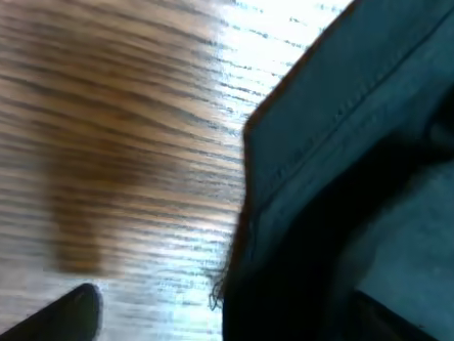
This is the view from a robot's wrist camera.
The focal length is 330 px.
[INFO] forward distance from fingertips along the tool axis to the shirt near column 387, row 154: 0.032 meters
[INFO] left/right shift for the shirt near column 387, row 154: right by 0.054 meters
[INFO] Up/down to aim the gripper at the shirt near column 387, row 154 (camera frame): up
